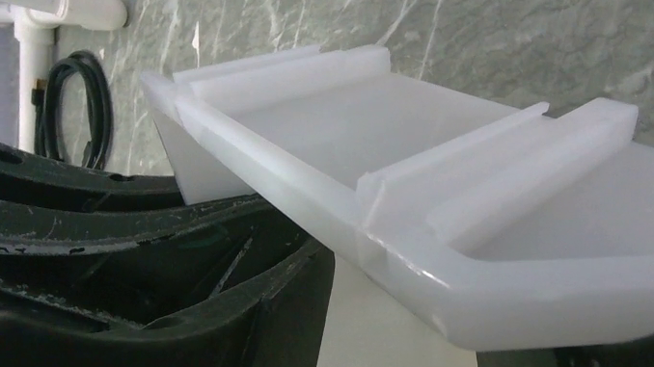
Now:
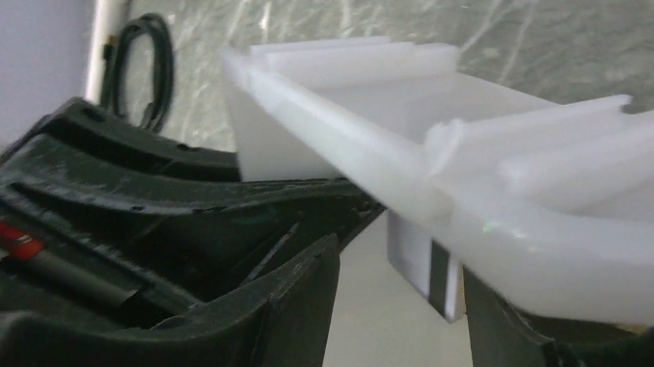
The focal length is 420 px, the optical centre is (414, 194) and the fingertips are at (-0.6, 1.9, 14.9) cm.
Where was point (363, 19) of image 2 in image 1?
[290, 24]
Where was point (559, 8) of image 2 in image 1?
out of view
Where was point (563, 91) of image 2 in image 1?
[481, 61]
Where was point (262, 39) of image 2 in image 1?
[195, 59]
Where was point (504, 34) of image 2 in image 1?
[420, 16]
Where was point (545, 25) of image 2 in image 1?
[455, 3]
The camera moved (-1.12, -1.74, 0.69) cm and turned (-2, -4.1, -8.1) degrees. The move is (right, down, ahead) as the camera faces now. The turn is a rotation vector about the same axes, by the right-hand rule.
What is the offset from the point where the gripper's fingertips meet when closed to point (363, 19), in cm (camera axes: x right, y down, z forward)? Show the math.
In image 1: (290, 24)
Lens distortion: small
With the camera's turn undone = (290, 24) rotated by (2, 4.1, 8.1) degrees = (346, -4)
Parallax in y = -4 - 19 = -23 px
Pixels from centre = -4 - 194 = -198 px
Depth = (focal length * move down - pixels from centre * move ahead) / parallax = (420 * (-1.74) - (-198) * 0.69) / (-23) = (-730.8 - (-136.62)) / (-23) = -594.18 / (-23) = 25.8 cm
Right of the camera = (x - centre x) * depth / focal length = (363 - 414) * 25.8 / 420 = -3.1 cm
Down from the camera = (y - centre y) * depth / focal length = (19 - 194) * 25.8 / 420 = -10.8 cm
Offset = (right, down, depth) - fingertips = (-3.1, -10.8, 25.8) - (-0.6, 1.9, 14.9) = (-2.5, -12.7, 10.9) cm
Between the fingers? no
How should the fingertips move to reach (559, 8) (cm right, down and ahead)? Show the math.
In image 1: out of view, so can't triangulate
Estimated depth: about 17.9 cm
Right of the camera = (x - centre x) * depth / focal length = (559 - 414) * 17.9 / 420 = 6.2 cm
Down from the camera = (y - centre y) * depth / focal length = (8 - 194) * 17.9 / 420 = -7.9 cm
Offset = (right, down, depth) - fingertips = (6.2, -7.9, 17.9) - (-0.6, 1.9, 14.9) = (6.8, -9.8, 3.0) cm
Between the fingers? no
